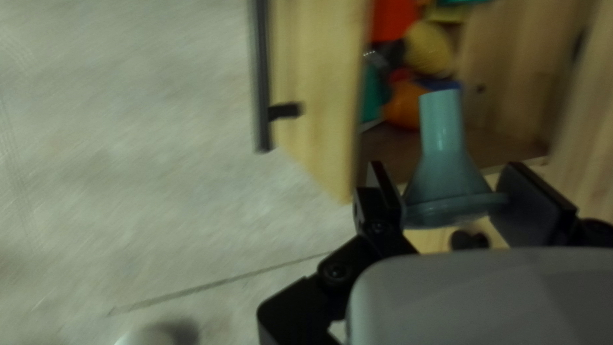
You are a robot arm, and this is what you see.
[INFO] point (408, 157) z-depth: 10 inches
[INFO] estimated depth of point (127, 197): 11 inches
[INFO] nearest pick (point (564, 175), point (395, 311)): point (395, 311)
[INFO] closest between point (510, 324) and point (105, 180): point (510, 324)
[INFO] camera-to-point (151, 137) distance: 11 inches
